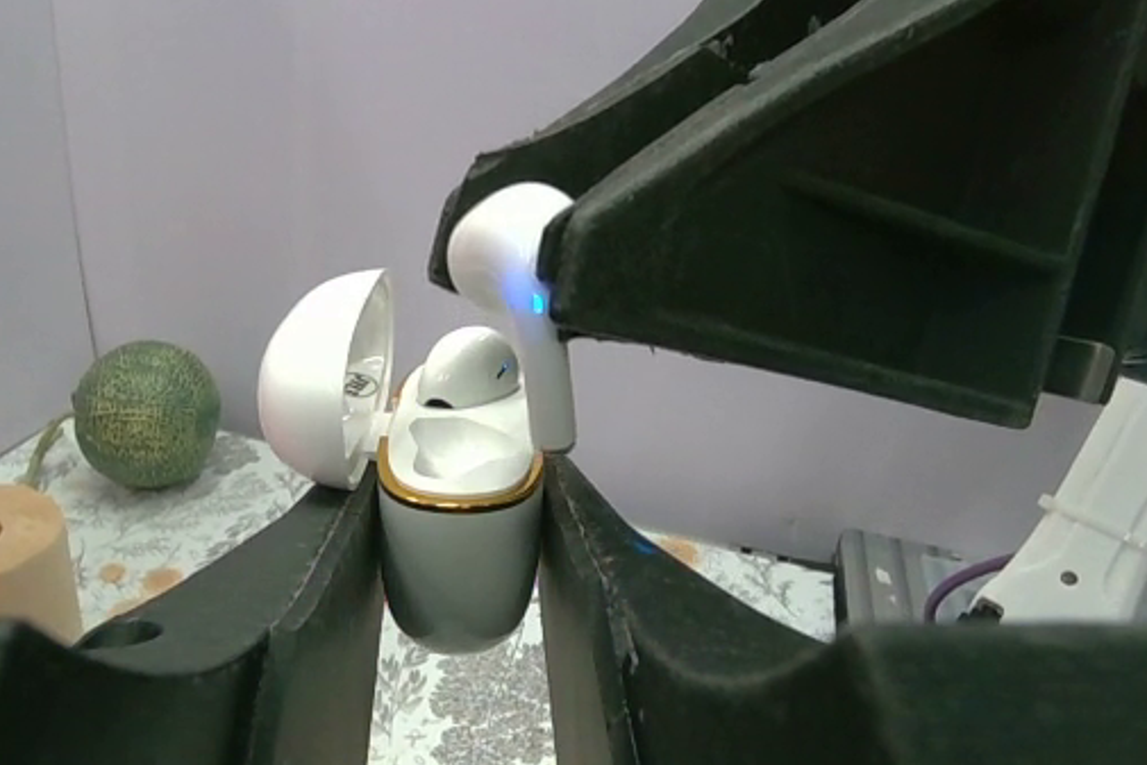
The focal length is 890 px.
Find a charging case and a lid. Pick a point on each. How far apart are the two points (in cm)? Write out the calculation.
Charging case: pixel (459, 473), depth ≈ 11.5 cm
Lid: pixel (323, 377), depth ≈ 11.1 cm
Offset in the image plane ≈ 2.1 cm
Depth offset = 11.5 - 11.1 = 0.4 cm
Straight-line distance = √(offset in the image plane² + depth offset²) = √(2.1² + 0.4²) = 2.1 cm
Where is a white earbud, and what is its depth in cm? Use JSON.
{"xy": [471, 371], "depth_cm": 13.6}
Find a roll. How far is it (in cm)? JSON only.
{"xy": [5, 568], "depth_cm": 49.2}
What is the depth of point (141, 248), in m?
0.854
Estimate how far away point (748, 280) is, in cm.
10.9
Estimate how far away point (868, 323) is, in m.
0.122
